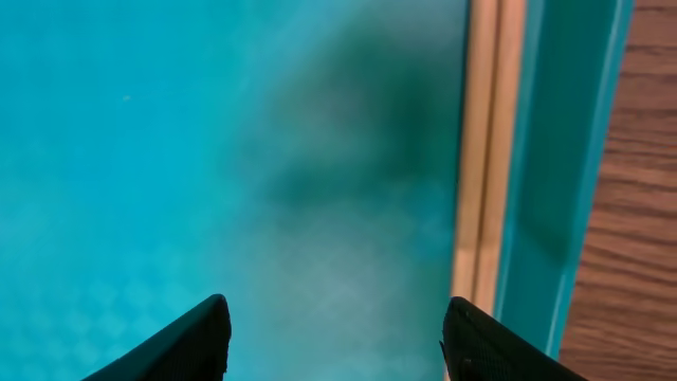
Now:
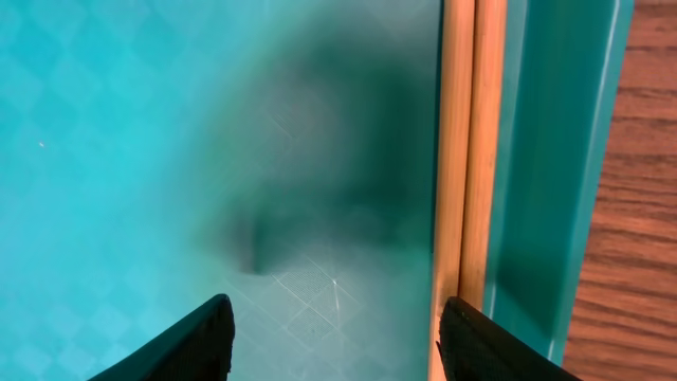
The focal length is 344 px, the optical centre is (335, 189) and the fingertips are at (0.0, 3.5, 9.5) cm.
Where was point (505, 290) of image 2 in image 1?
[522, 232]
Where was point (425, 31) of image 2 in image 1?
out of view
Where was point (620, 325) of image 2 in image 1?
[629, 272]
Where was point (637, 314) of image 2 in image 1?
[646, 262]
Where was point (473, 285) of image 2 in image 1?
[492, 232]
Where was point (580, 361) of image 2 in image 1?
[591, 306]
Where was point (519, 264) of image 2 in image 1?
[534, 216]
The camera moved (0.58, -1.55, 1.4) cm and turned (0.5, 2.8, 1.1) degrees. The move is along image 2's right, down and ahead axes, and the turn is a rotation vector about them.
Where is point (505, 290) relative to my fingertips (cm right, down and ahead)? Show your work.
Same point in image 1: (522, 232)
Lens distortion: small
Without the rotation = (522, 232) rotated by (-0.5, -2.8, -1.1) degrees = (502, 231)
Disparity in y = 231 − 290 = -59 px
Pixels from centre = 231 − 189 = 42 px
Depth = (focal length × move down − pixels from centre × move ahead) ÷ disparity = (344 × (-1.55) − 42 × 1.4) ÷ (-59) = (-533.2 − 58.8) ÷ (-59) = -592 ÷ (-59) = 10.0 cm
Right of the camera = (x − centre x) × depth ÷ focal length = (505 − 335) × 10.0 ÷ 344 = 4.9 cm
Down from the camera = (y − centre y) × depth ÷ focal length = (290 − 189) × 10.0 ÷ 344 = 2.9 cm
Offset = (right, down, depth) − fingertips = (4.9, 2.9, 10.0) − (0.0, 3.5, 9.5) = (4.9, -0.6, 0.5) cm
Between the fingers? maybe
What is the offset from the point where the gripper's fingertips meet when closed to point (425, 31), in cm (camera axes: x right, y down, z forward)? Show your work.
Same point in image 1: out of view, so can't triangulate
Estimated depth ≈ 8.6 cm
Right of the camera = (x − centre x) × depth ÷ focal length = (425 − 335) × 8.6 ÷ 344 = 2.2 cm
Down from the camera = (y − centre y) × depth ÷ focal length = (31 − 189) × 8.6 ÷ 344 = -3.9 cm
Offset = (right, down, depth) − fingertips = (2.2, -3.9, 8.6) − (0.0, 3.5, 9.5) = (2.2, -7.4, -0.9) cm
Between the fingers? no
